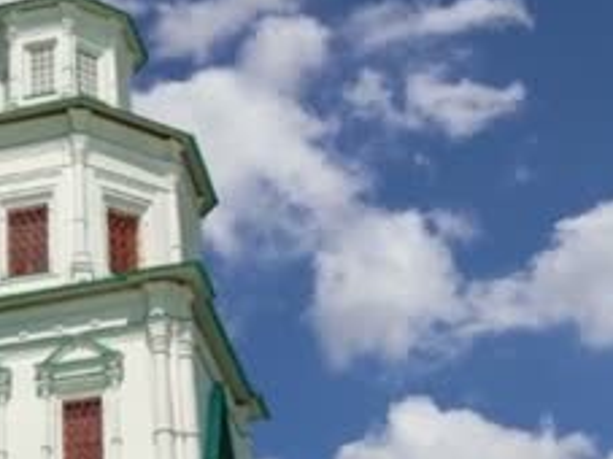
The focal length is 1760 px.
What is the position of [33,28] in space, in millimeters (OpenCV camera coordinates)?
(-5915, -4360, 37946)

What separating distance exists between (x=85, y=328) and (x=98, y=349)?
0.57 meters

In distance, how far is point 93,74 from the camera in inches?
1495

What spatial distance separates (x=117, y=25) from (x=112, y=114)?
314cm

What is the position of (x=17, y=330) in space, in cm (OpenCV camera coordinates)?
(-556, 194, 3391)

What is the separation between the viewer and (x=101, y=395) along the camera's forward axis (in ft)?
109

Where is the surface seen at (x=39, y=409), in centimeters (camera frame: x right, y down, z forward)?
(-502, 337, 3319)

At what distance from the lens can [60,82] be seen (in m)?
37.3

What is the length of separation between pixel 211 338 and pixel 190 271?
1.88 metres

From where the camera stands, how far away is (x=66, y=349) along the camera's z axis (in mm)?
33524

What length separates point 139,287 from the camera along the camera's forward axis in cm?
3348

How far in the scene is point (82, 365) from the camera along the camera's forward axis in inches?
1311

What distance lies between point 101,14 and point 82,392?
30.1 ft

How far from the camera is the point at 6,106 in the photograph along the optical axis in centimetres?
3746

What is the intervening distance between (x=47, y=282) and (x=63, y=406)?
2646mm

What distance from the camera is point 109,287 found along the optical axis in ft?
110

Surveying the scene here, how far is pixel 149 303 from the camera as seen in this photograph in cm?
3349

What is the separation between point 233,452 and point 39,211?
620 cm
